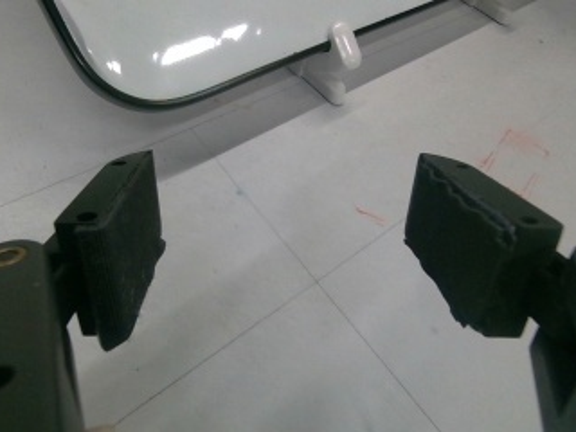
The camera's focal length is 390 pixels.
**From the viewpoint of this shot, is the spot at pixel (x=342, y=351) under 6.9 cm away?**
no

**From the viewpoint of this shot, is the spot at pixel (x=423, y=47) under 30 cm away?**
yes

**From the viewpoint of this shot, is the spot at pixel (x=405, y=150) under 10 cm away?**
no

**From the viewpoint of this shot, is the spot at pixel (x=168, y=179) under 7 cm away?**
no

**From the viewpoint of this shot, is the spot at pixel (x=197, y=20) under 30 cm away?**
yes

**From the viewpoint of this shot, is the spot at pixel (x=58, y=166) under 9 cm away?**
no

